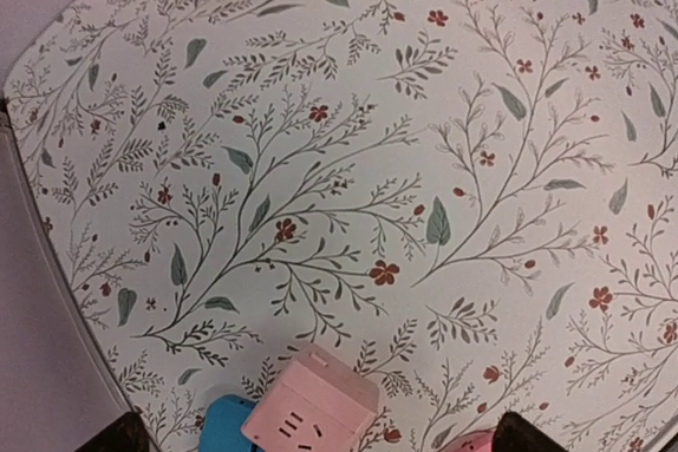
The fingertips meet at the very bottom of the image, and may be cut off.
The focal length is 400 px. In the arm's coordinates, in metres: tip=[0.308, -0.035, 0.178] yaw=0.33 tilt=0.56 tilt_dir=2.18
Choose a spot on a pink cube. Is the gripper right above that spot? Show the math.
Pink cube: pixel (311, 416)
Spot straight below the gripper: (364, 340)
Offset right in the image: about -0.025 m
Offset up in the image: about -0.036 m
Image right, in the arm's axes = (cos(yaw), sin(yaw)) = (cos(0.33), sin(0.33)) = (0.946, 0.324)
Image up, in the arm's axes = (-sin(yaw), cos(yaw)) = (-0.324, 0.946)
Move = offset right * image right + offset up * image up = -0.025 * (0.946, 0.324) + (-0.036) * (-0.324, 0.946) = (-0.012, -0.042) m
Target = tip + move = (0.308, -0.035) + (-0.012, -0.042) = (0.296, -0.077) m
Distance to move = sqrt((-0.012)^2 + (-0.042)^2) = 0.044 m
Lined up (within 0.02 m)? 0.044 >= 0.02, so no
